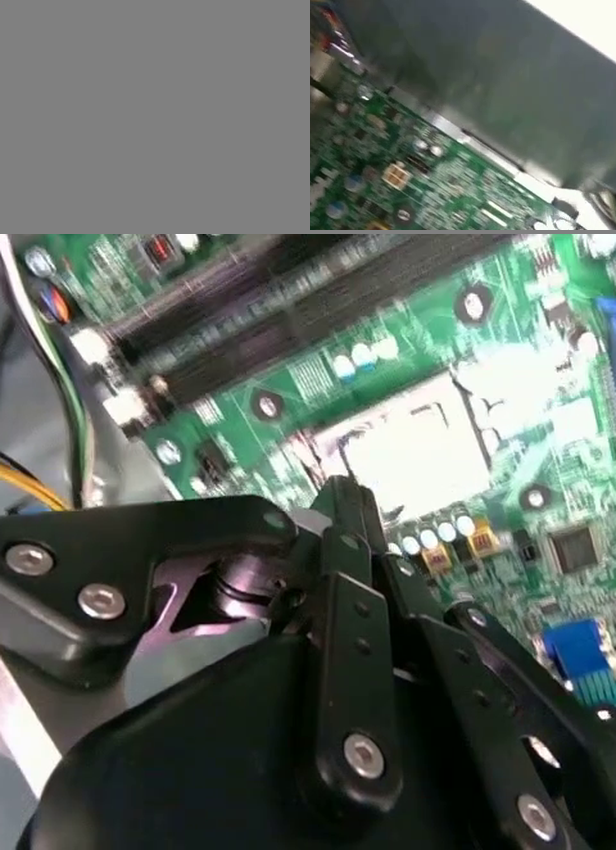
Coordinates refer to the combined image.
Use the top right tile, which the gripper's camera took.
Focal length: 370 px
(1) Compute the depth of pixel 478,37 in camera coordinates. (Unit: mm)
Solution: 93
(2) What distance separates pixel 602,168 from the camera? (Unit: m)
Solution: 0.123
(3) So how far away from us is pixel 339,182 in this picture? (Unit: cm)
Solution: 19.4
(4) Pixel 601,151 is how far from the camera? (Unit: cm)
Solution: 11.0
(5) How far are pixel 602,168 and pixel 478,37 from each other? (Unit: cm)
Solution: 6.4
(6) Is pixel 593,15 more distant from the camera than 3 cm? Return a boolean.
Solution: true
